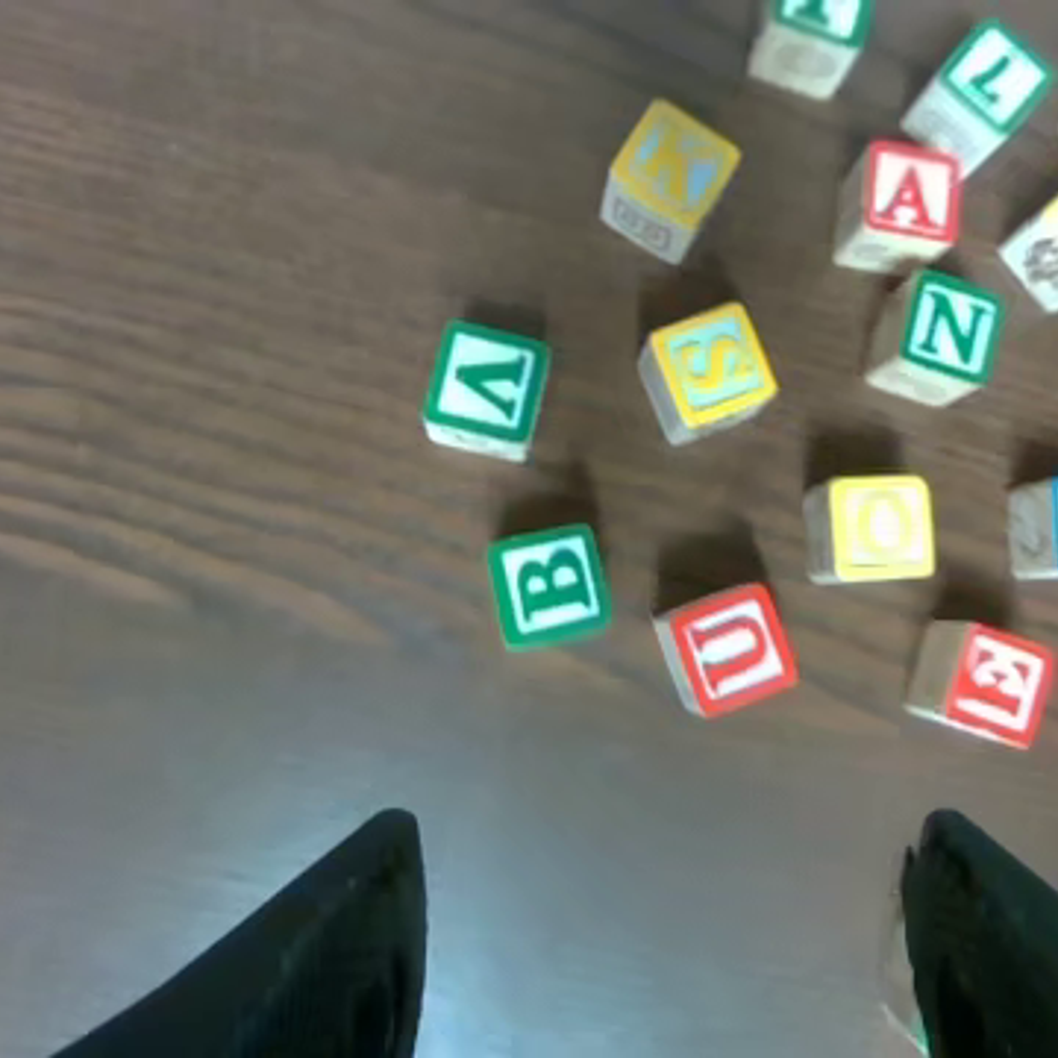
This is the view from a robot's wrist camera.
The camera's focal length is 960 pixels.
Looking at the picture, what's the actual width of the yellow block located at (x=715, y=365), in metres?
about 0.028 metres
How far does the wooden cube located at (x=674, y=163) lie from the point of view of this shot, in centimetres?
about 27.9 centimetres
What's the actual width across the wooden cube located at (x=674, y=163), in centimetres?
about 3.0 centimetres
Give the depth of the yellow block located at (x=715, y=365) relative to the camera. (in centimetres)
about 27.5 centimetres
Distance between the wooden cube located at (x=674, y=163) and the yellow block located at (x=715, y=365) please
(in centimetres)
about 6.1 centimetres
